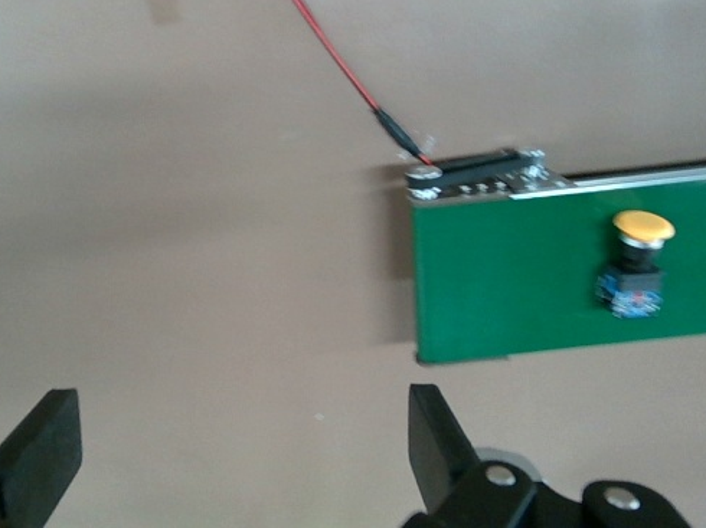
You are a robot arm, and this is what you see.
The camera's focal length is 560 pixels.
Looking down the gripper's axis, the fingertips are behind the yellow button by 28.2 centimetres.
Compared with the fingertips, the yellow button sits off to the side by 30.0 centimetres to the right.
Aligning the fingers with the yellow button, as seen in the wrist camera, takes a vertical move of 0.7 centimetres up.
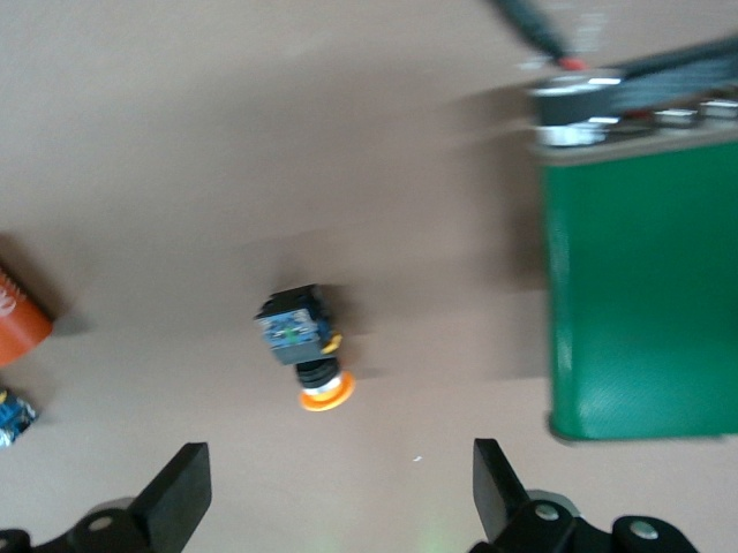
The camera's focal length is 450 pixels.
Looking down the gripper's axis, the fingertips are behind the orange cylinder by 14.0 centimetres.
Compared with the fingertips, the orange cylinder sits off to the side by 22.7 centimetres to the left.
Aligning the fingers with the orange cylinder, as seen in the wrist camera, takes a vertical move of 2.2 centimetres up.
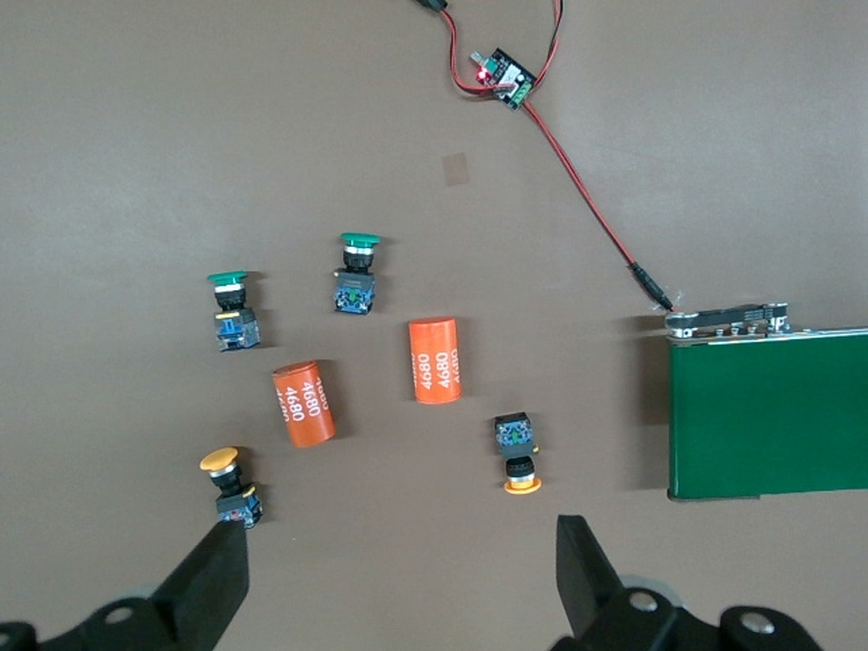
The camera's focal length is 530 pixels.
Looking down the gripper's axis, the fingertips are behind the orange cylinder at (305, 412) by 35.4 centimetres.
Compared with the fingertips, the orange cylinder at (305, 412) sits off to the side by 12.2 centimetres to the left.
